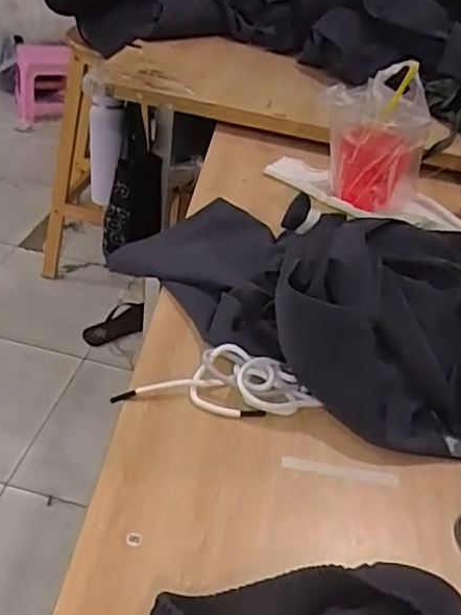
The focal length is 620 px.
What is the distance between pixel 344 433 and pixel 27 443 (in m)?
1.05

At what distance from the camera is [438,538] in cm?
48.7

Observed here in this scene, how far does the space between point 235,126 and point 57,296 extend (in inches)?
41.63

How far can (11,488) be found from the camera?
1322 mm

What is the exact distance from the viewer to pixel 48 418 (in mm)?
1467

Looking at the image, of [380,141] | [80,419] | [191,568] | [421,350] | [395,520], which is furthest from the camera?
[80,419]

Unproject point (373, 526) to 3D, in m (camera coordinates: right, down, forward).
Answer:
(0.112, 0.171, 0.488)

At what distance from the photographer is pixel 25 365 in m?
1.58

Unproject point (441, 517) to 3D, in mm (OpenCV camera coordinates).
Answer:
(169, 168, 501)

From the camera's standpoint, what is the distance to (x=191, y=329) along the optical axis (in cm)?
64.2

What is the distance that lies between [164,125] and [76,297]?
745mm

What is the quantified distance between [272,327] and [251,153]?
51.9 centimetres

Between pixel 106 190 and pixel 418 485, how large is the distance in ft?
3.43

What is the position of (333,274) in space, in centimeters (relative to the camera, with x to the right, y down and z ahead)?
(8.8, -2.8, 53.0)

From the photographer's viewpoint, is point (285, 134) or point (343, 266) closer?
point (343, 266)

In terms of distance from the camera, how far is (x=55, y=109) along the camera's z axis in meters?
2.65

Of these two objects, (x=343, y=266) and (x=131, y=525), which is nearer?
(x=131, y=525)

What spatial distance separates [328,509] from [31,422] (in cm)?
111.6

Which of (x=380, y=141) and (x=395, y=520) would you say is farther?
(x=380, y=141)

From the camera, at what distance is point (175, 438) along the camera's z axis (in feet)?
1.74

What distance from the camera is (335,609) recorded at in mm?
399

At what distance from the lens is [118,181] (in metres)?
1.26

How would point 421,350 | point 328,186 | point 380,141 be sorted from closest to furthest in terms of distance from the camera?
point 421,350
point 380,141
point 328,186
